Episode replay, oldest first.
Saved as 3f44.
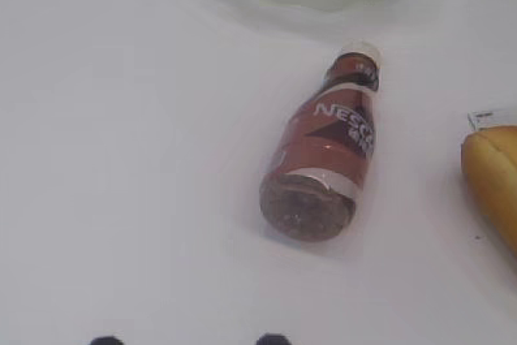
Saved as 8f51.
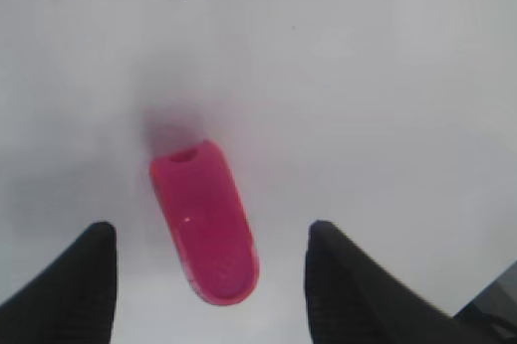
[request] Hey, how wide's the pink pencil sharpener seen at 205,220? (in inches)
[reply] About 0.7 inches, judging by the image.
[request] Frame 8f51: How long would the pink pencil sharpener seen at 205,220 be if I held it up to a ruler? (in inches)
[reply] About 1.7 inches.
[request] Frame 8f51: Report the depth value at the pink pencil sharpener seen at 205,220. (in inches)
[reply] 4.5 inches, roughly.
